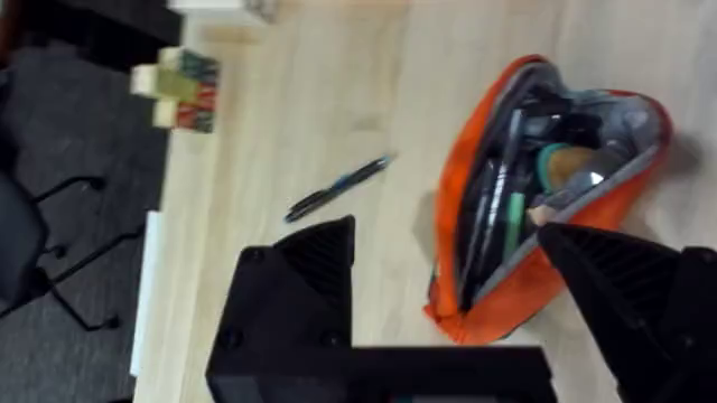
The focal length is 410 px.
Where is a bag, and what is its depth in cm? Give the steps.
Location: (527, 202)
Edge pixels: (440, 327), (598, 90)
Apparent size = sqrt((598 - 440)**2 + (327 - 90)**2) = 285 px
Physical size ~ 20.5 cm
Depth = focal length * physical size / apparent size = 410 * 20.5 / 285 = 29.5 cm
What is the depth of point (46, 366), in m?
2.098
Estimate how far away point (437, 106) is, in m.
0.385
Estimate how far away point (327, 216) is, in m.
0.433
